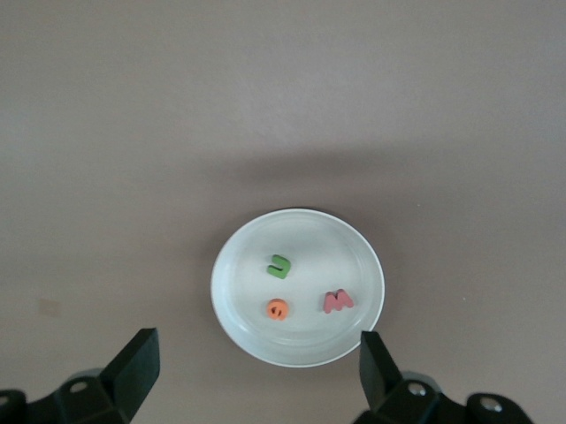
what depth is the beige plate at <301, 230> at

0.399 m

what depth is pixel <207, 231> at

0.410 m

what depth is pixel <51, 313> at

0.445 m

what depth is pixel <378, 215> at

0.395 m

what depth is pixel <106, 374> at

0.114 m

what depth is pixel <238, 290> at

0.418 m

